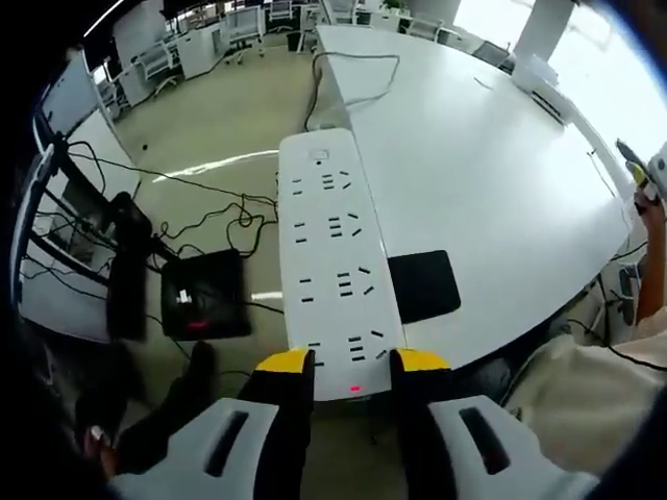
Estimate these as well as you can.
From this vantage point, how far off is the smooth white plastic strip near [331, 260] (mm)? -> Somewhere near 146 millimeters.
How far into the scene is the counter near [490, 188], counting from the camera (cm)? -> Its depth is about 21.4 centimeters.
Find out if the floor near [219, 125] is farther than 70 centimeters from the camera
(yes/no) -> yes
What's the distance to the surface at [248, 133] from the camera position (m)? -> Somewhere near 1.255 meters.
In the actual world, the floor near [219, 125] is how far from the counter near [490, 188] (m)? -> Around 1.832 meters, point to point.
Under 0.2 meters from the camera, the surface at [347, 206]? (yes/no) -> yes
